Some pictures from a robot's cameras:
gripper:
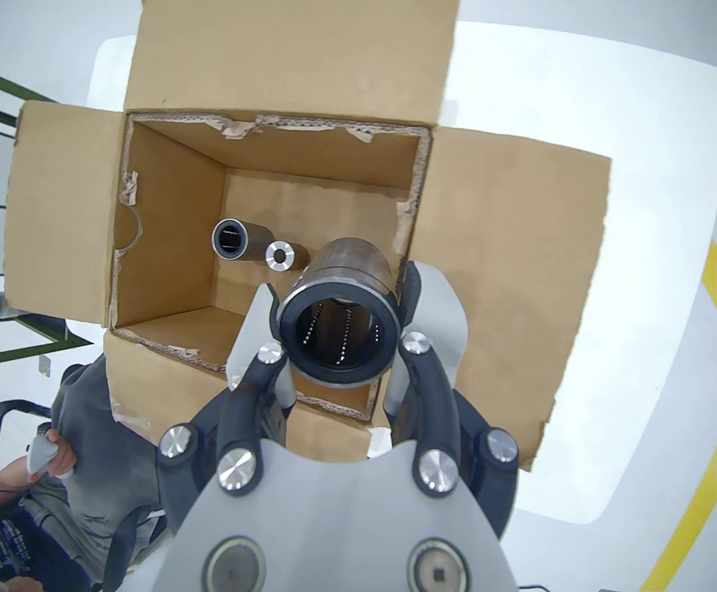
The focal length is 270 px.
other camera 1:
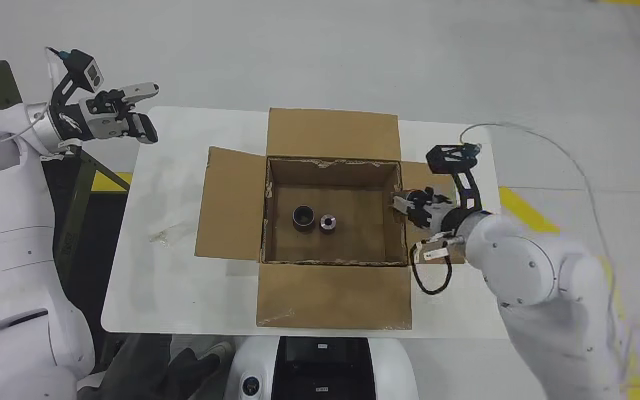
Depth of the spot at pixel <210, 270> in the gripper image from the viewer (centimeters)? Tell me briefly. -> Maybe 41.0 centimeters.
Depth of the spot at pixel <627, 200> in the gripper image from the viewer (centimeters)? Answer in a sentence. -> The depth is 27.7 centimeters.
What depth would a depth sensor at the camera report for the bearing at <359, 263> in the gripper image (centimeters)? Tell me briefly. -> About 12.1 centimeters from the camera.
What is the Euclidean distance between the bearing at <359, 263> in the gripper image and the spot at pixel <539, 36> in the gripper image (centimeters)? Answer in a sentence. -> It's about 40.7 centimeters.
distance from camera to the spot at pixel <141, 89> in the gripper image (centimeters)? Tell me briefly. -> Somewhere near 24.1 centimeters.
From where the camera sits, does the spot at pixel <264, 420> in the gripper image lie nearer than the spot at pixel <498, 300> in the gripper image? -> Yes.
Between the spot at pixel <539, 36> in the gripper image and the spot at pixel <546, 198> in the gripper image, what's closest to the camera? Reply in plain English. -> Should be the spot at pixel <546, 198> in the gripper image.
